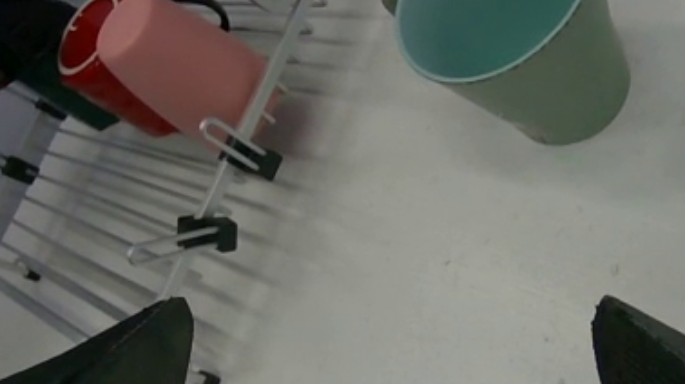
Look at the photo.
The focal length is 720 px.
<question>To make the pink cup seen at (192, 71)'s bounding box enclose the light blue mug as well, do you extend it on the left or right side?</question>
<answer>right</answer>
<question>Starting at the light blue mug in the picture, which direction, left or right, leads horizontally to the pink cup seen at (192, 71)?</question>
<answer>left</answer>
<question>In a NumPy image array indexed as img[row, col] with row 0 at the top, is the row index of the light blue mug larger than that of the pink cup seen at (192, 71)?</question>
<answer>no</answer>
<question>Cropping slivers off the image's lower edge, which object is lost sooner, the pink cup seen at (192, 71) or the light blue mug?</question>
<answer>the pink cup</answer>
